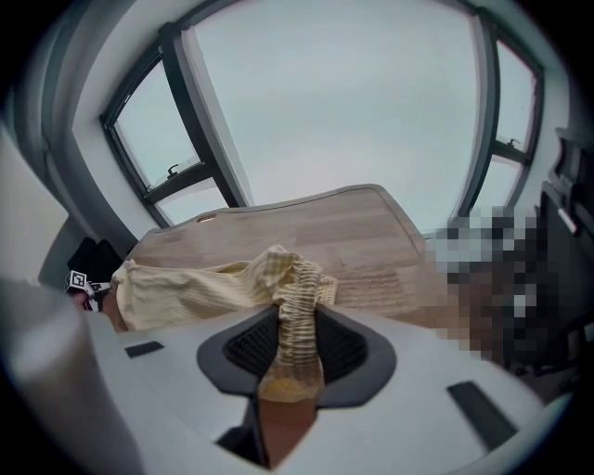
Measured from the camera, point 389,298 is 179 mm away.
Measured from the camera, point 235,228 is 415 mm away.
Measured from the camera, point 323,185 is 776 mm away.
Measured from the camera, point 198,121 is 479 mm away.
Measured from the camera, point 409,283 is 183 mm away.
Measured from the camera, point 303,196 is 838 mm away.
